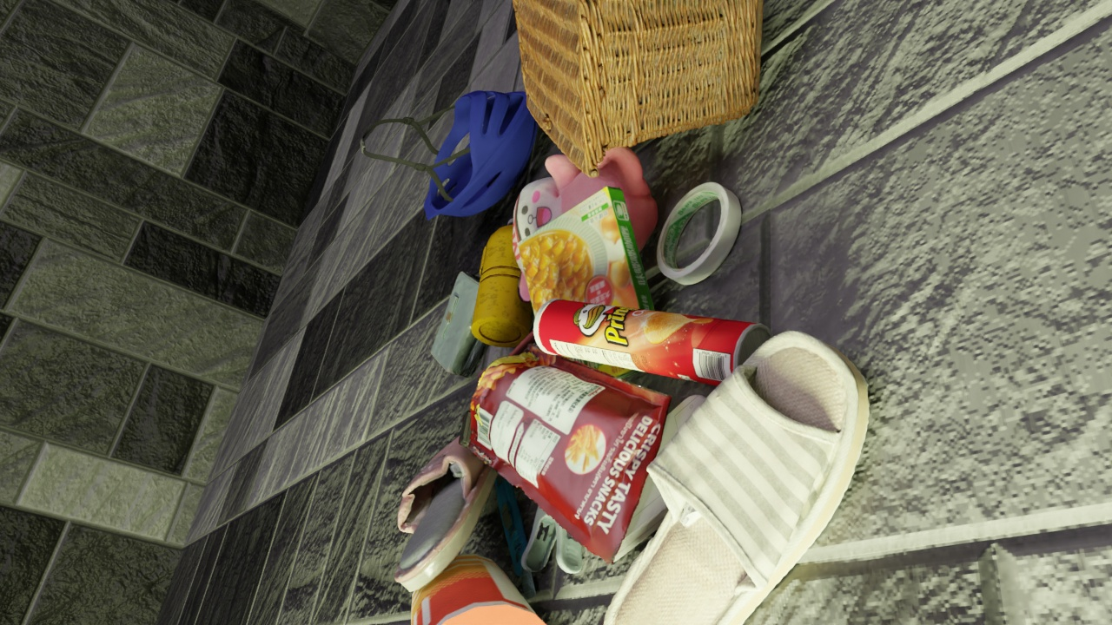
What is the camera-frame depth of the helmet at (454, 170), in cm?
114.1
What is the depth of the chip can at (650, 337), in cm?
64.5
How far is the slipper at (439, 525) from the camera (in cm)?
80.8
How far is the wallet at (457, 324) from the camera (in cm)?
107.0
